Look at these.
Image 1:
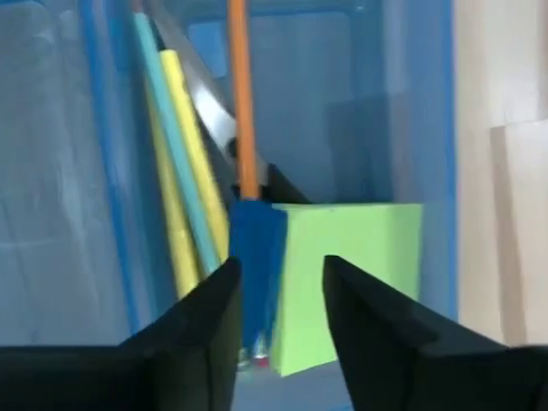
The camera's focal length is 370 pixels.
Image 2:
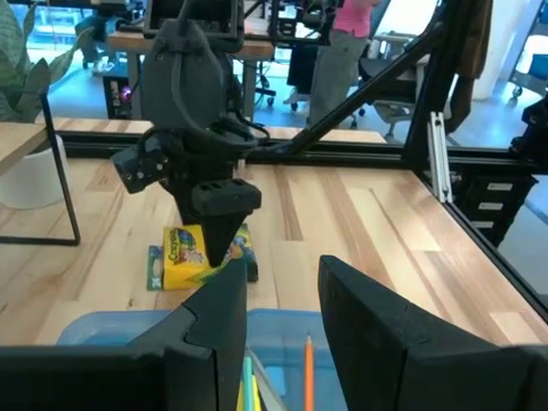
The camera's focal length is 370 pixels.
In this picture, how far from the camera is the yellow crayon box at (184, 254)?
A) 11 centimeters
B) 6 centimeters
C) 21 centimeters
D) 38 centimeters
D) 38 centimeters
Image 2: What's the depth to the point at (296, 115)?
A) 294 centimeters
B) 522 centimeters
A) 294 centimeters
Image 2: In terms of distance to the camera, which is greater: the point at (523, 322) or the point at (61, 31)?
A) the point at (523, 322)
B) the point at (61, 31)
B) the point at (61, 31)
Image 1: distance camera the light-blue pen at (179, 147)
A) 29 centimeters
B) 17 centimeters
B) 17 centimeters
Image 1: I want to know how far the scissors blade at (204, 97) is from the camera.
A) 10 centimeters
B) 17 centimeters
B) 17 centimeters
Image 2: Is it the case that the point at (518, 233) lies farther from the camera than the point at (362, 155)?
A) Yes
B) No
A) Yes
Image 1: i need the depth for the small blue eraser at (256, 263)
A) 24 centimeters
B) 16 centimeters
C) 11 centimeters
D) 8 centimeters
B) 16 centimeters
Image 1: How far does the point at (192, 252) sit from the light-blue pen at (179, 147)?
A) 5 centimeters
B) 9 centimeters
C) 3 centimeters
A) 5 centimeters
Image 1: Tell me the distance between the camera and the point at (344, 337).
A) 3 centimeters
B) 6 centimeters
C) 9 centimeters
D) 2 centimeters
C) 9 centimeters
